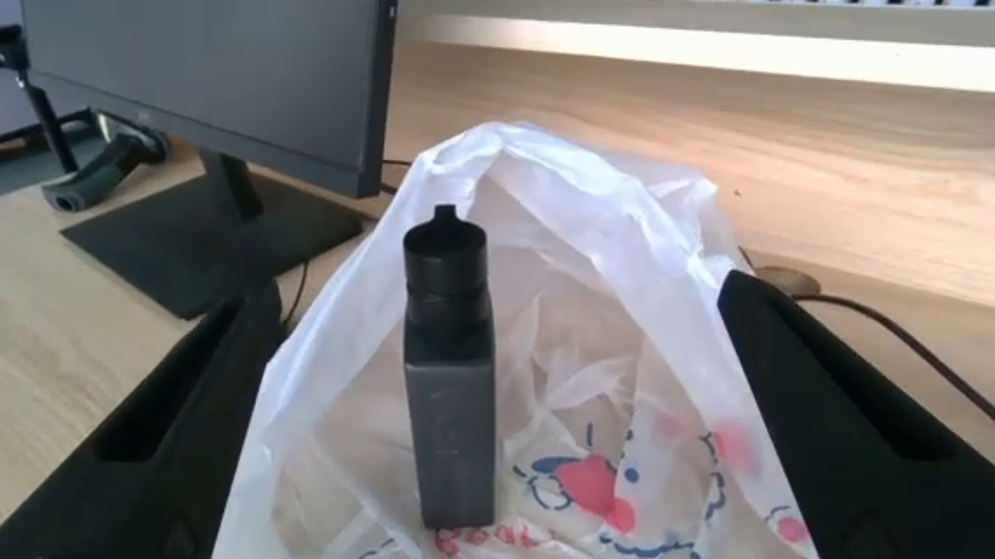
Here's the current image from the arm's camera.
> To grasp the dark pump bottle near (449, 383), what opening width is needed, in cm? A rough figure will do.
3 centimeters
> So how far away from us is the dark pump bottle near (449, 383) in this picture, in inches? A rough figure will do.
8 inches
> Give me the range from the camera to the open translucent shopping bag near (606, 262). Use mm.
284 millimeters
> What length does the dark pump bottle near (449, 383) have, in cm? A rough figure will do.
14 centimeters
